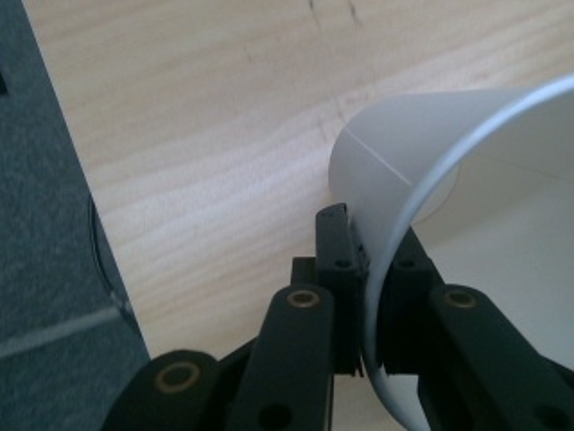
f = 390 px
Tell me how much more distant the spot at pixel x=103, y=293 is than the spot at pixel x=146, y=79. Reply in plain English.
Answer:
In this image, the spot at pixel x=103, y=293 is behind the spot at pixel x=146, y=79 by roughly 614 millimetres.
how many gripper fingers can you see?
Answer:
two
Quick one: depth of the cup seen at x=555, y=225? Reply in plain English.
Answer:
The scene depth at the cup seen at x=555, y=225 is 143 millimetres.
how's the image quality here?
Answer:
It's a bit soft and grainy, but bright enough to make out the main objects.
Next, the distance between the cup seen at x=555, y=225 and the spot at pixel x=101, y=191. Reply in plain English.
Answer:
The distance from the cup seen at x=555, y=225 to the spot at pixel x=101, y=191 is 214 millimetres.
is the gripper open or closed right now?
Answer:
closed, pinching a thin wall
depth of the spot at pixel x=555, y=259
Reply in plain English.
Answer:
Looking through the camera, the spot at pixel x=555, y=259 is about 141 millimetres away.
